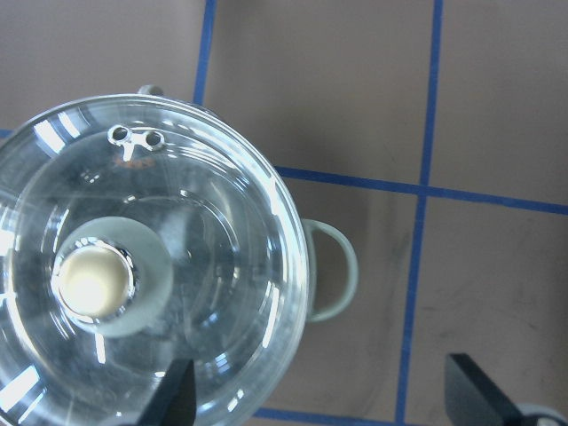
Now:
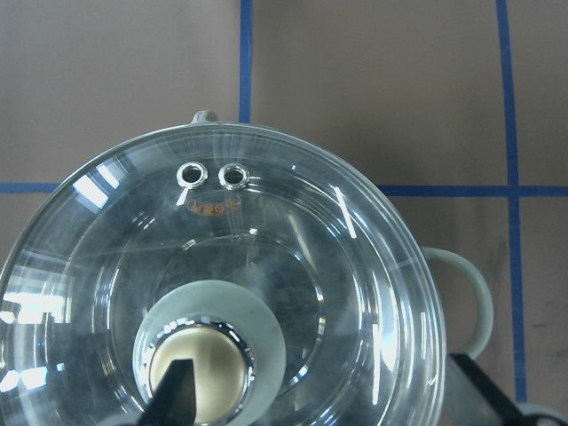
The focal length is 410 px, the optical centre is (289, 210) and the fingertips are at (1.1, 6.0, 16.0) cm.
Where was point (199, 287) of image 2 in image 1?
[112, 221]
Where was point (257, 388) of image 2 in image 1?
[144, 303]
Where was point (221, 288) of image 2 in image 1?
[129, 225]
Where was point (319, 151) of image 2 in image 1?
[226, 127]
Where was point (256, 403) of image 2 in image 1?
[140, 315]
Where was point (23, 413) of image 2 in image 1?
out of view
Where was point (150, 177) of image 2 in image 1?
[94, 132]
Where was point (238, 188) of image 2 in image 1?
[155, 149]
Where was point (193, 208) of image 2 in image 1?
[117, 160]
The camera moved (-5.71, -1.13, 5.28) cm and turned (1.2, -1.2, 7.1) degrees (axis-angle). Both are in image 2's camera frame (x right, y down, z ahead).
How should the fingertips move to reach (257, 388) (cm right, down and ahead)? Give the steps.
Same point in image 1: (144, 303)
Lens distortion: small
Without the rotation = (144, 303) rotated by (-1.2, 1.2, -7.1) degrees = (166, 328)
Parallax in x = 166 - 257 = -91 px
Pixels from centre = 166 - 289 = -123 px
Depth = (focal length * move right - pixels from centre * move ahead) / parallax = (410 * (-5.71) - (-123) * 5.28) / (-91) = (-2341.1 - (-649.44)) / (-91) = -1691.66 / (-91) = 18.6 cm
Right of the camera = (x - centre x) * depth / focal length = (257 - 289) * 18.6 / 410 = -1.5 cm
Down from the camera = (y - centre y) * depth / focal length = (388 - 210) * 18.6 / 410 = 8.1 cm
From the fingertips = (right, down, depth) - fingertips = (-1.5, 8.1, 18.6) - (1.1, 6.0, 16.0) = (-2.6, 2.1, 2.6) cm
Between the fingers? no
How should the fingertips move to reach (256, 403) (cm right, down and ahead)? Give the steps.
Same point in image 1: (140, 315)
Lens distortion: small
Without the rotation = (140, 315) rotated by (-1.2, 1.2, -7.1) degrees = (163, 341)
Parallax in x = 163 - 256 = -93 px
Pixels from centre = 163 - 289 = -126 px
Depth = (focal length * move right - pixels from centre * move ahead) / parallax = (410 * (-5.71) - (-126) * 5.28) / (-93) = (-2341.1 - (-665.28)) / (-93) = -1675.82 / (-93) = 18.0 cm
Right of the camera = (x - centre x) * depth / focal length = (256 - 289) * 18.0 / 410 = -1.4 cm
Down from the camera = (y - centre y) * depth / focal length = (403 - 210) * 18.0 / 410 = 8.5 cm
From the fingertips = (right, down, depth) - fingertips = (-1.4, 8.5, 18.0) - (1.1, 6.0, 16.0) = (-2.5, 2.5, 2.0) cm
Between the fingers? no
